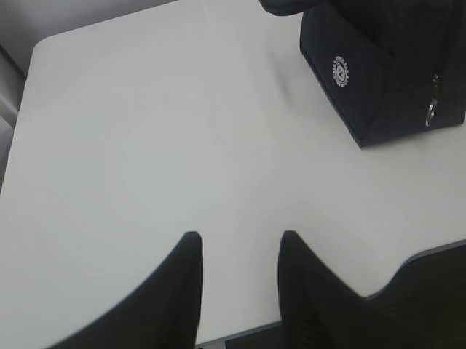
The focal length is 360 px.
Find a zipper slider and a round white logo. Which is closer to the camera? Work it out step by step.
Zipper slider: at (437, 91), depth ≈ 36.7 cm
Round white logo: at (340, 67), depth ≈ 41.9 cm
Depths: 36.7 < 41.9
Closer to the camera: zipper slider
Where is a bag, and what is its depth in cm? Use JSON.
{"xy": [386, 58], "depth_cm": 34.3}
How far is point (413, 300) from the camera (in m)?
0.317
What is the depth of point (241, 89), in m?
0.512
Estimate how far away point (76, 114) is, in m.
0.549
